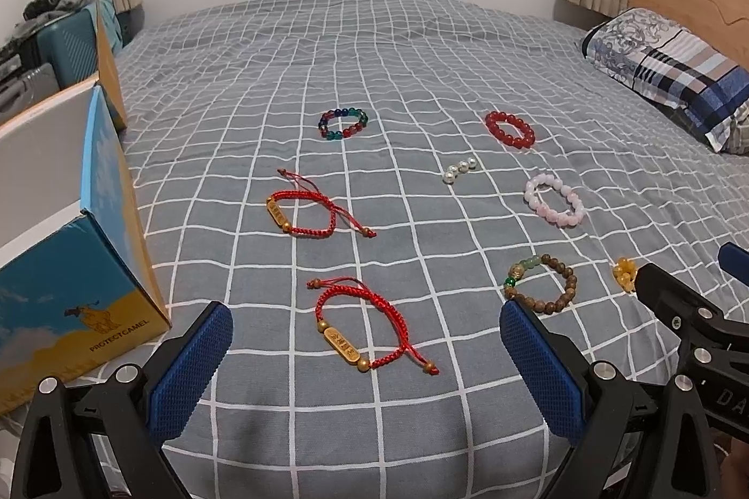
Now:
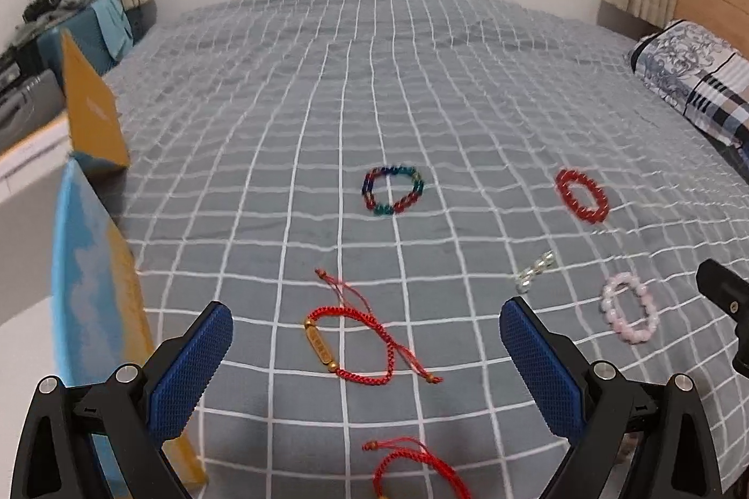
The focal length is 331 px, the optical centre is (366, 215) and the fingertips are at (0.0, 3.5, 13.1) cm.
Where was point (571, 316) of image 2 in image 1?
[494, 202]
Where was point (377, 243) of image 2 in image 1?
[327, 152]
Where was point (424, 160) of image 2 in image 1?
[370, 106]
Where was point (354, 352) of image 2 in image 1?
[304, 219]
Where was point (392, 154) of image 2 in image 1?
[345, 104]
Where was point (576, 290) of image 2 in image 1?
[499, 186]
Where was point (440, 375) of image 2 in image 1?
[374, 230]
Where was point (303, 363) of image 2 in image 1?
[262, 226]
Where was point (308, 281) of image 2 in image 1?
[271, 177]
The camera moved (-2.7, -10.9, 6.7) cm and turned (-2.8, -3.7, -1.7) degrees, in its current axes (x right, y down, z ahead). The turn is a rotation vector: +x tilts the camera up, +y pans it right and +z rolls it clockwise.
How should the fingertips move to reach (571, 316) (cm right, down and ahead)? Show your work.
Same point in image 1: (494, 202)
Lens distortion: too large to triangulate
Estimated depth ≈ 22.6 cm
Right of the camera ≈ 16.9 cm
Down from the camera ≈ 8.4 cm
Offset = (right, down, depth) - fingertips = (16.9, 8.4, 22.6) - (0.0, 3.5, 13.1) = (16.9, 4.9, 9.5) cm
Is that point where the fingertips would close? no
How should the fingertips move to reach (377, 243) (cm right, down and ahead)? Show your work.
Same point in image 1: (327, 152)
Lens distortion: small
Without the rotation = (327, 152) rotated by (2.8, 3.7, 1.7) degrees = (350, 135)
Disparity in y = 135 - 243 = -108 px
Pixels from centre = 135 - 215 = -80 px
Depth = (focal length * move down - pixels from centre * move ahead) / disparity = (331 * (-10.9) - (-80) * 6.7) / (-108) = (-3607.9 - (-536)) / (-108) = -3071.9 / (-108) = 28.4 cm
Right of the camera = (x - centre x) * depth / focal length = (377 - 366) * 28.4 / 331 = 0.9 cm
Down from the camera = (y - centre y) * depth / focal length = (243 - 215) * 28.4 / 331 = 2.4 cm
Offset = (right, down, depth) - fingertips = (0.9, 2.4, 28.4) - (0.0, 3.5, 13.1) = (0.9, -1.1, 15.3) cm
Is that point where the fingertips would close? no
